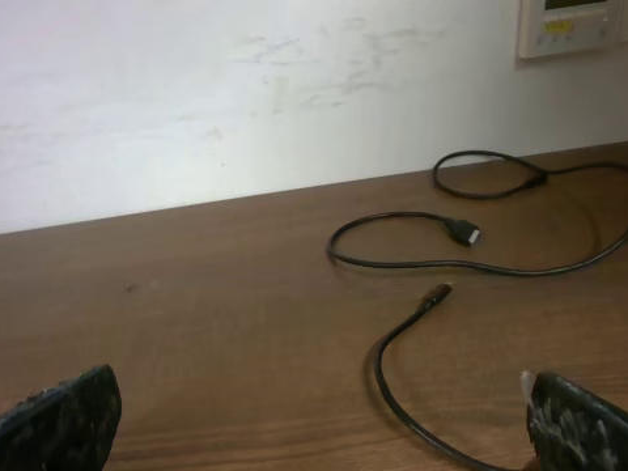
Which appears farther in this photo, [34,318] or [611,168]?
[611,168]

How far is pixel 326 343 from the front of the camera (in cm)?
34.7

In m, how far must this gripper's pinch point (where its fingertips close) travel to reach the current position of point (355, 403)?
0.215

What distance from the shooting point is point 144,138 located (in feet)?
1.918

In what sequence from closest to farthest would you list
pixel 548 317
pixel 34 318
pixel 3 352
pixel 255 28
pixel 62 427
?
pixel 62 427 < pixel 548 317 < pixel 3 352 < pixel 34 318 < pixel 255 28

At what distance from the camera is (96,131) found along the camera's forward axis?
0.576 m

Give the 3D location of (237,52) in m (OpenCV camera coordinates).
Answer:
(-0.096, -0.231, 0.538)

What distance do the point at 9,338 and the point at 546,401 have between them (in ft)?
1.563

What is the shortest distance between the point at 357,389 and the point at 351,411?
0.75 inches

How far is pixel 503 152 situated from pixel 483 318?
36.8cm

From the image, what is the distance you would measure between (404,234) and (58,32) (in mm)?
480

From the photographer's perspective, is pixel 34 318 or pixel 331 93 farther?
pixel 331 93

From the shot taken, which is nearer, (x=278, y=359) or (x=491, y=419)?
(x=491, y=419)

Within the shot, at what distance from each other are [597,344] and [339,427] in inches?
7.83

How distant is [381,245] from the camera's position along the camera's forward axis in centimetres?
46.6

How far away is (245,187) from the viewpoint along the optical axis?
2.062 ft

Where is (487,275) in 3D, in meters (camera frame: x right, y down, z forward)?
(0.163, 0.037, 0.394)

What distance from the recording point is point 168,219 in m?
0.601

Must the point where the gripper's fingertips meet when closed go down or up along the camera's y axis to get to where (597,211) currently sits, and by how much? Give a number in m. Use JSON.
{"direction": "up", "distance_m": 0.062}

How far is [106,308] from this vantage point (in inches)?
17.08

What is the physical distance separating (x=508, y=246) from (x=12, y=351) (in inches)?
19.19

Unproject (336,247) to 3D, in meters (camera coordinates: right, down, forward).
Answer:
(0.026, 0.014, 0.474)

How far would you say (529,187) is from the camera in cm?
53.8

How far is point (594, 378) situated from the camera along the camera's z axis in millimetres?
280

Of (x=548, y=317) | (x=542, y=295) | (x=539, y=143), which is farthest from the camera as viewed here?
(x=539, y=143)

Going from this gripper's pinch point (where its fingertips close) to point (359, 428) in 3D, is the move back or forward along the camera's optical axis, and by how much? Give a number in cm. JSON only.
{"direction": "forward", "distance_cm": 18.0}

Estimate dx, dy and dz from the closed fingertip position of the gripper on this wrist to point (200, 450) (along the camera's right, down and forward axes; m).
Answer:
(-0.076, 0.105, 0.182)
